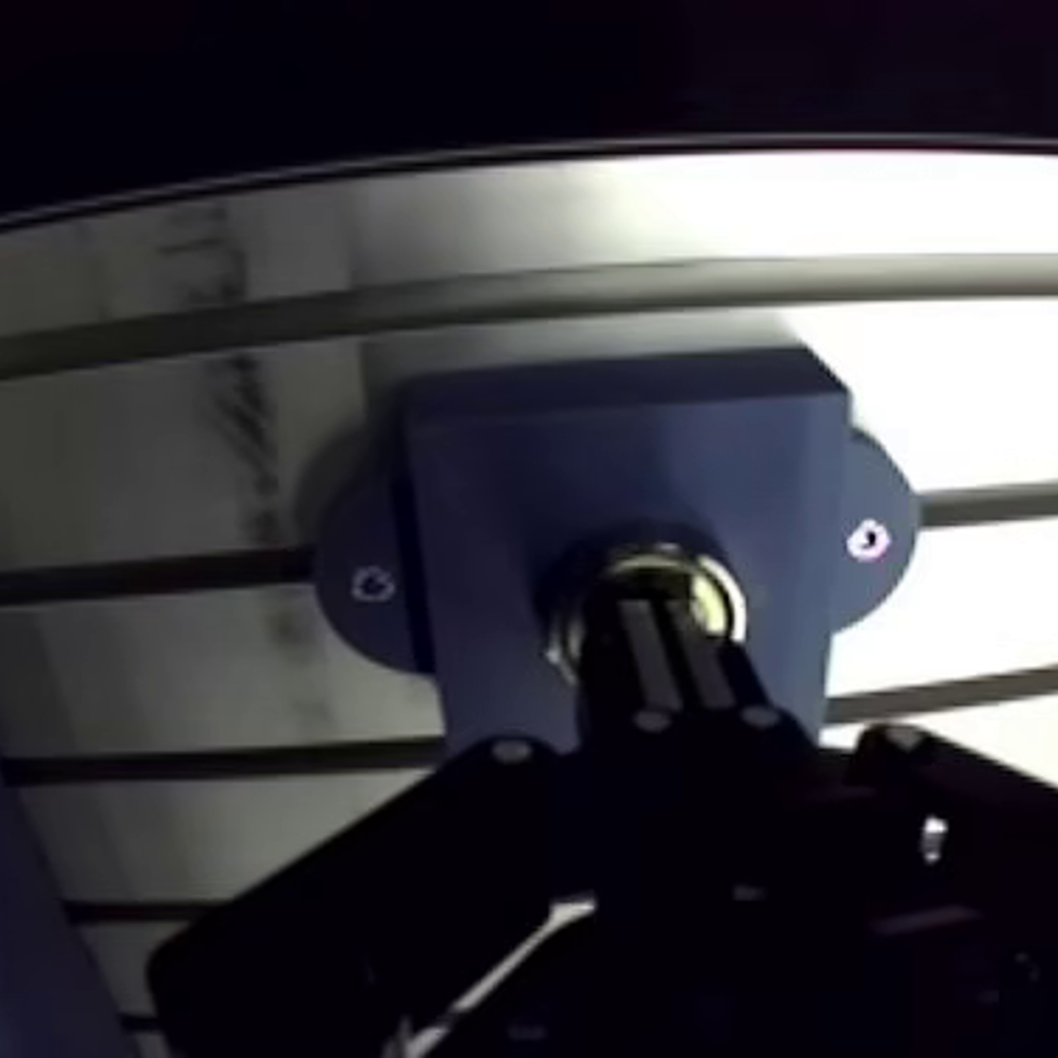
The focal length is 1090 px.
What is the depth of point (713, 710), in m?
0.14
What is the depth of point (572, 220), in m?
0.18
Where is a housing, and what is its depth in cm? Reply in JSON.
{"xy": [516, 465], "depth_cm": 17.7}
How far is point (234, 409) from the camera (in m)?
0.20
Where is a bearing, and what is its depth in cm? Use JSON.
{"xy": [642, 558], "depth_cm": 17.8}
